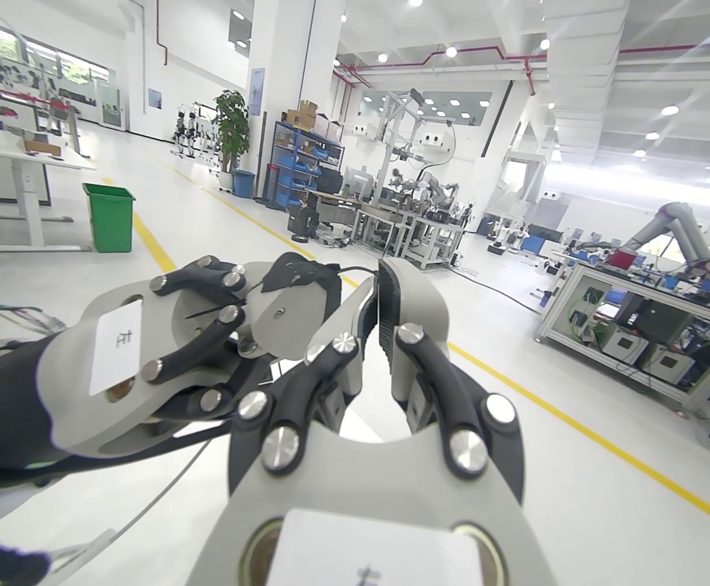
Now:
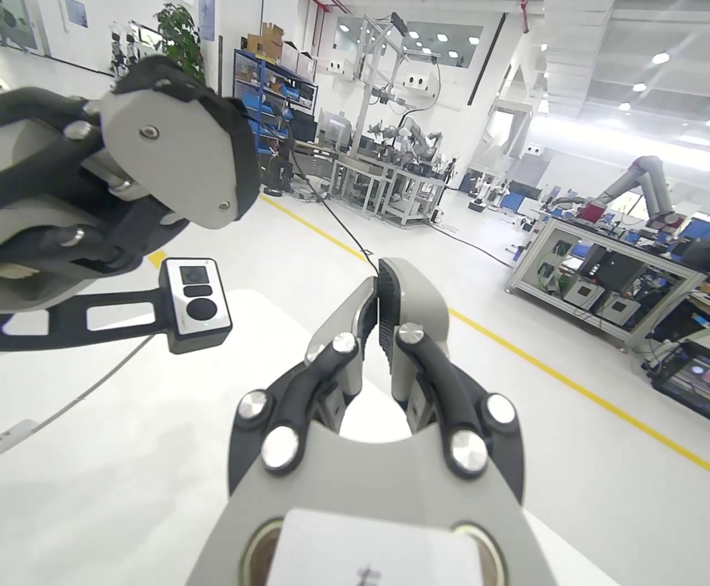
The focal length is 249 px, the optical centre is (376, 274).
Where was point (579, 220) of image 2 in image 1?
[609, 267]
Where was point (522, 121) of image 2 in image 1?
[536, 169]
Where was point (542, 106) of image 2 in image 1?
[555, 156]
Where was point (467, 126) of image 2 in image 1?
[481, 175]
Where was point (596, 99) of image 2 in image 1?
[609, 147]
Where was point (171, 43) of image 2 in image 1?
[224, 118]
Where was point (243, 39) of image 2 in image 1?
[283, 113]
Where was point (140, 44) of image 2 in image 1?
[199, 118]
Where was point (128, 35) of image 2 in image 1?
[191, 113]
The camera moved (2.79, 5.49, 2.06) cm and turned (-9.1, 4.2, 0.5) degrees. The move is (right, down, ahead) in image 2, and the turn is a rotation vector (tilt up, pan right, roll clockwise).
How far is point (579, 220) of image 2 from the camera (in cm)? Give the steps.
Same point in image 1: (609, 267)
Lens distortion: small
Corrected for the turn = (609, 267) rotated by (9.1, -4.2, -0.5) degrees = (580, 227)
Parallax in y = 227 - 220 = 7 px, too small to triangulate
Estimated depth ≈ 260.6 cm
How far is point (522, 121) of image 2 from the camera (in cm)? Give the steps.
Same point in image 1: (536, 169)
Lens distortion: small
Corrected for the turn = (536, 169) rotated by (9.1, -4.2, -0.5) degrees = (522, 123)
Parallax in y = 123 - 121 = 2 px, too small to triangulate
Estimated depth ≈ 575.5 cm
